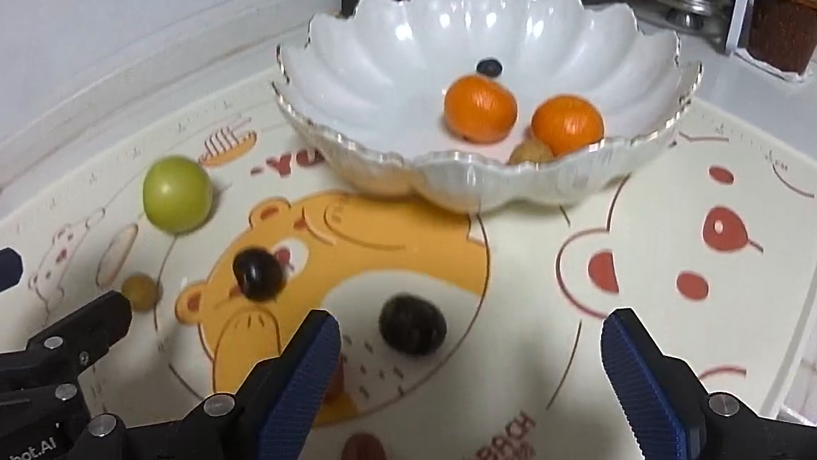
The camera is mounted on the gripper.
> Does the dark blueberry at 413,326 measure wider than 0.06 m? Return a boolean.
False
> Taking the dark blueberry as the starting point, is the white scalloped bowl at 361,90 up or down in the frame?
Up
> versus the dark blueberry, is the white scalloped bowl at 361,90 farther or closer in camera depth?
Farther
